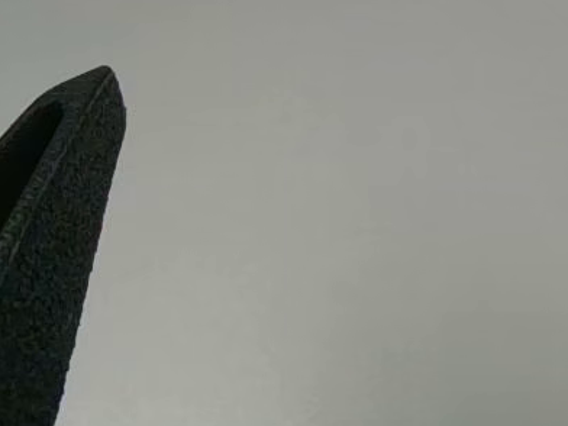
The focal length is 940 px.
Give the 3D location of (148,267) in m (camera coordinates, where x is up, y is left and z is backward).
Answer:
(-0.016, 0.039, -0.296)

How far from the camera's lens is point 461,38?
0.349 metres

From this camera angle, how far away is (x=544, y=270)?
0.269 m

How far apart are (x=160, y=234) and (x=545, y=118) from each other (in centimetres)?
13.3

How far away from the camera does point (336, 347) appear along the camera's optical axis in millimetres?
264

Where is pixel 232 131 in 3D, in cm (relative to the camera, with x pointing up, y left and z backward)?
(2.9, 1.7, -33.1)

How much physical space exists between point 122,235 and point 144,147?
0.041 m

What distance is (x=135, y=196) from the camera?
0.317 meters

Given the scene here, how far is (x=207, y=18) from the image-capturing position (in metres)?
0.382

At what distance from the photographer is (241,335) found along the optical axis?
27.3cm

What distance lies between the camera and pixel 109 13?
0.394 meters

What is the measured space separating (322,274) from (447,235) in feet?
0.129

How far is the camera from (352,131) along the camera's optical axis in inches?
12.67

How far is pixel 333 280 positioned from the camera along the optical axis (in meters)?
0.280

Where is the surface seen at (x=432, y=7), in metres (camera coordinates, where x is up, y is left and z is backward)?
(0.082, -0.060, -0.365)

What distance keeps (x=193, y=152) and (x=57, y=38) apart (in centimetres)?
9.8
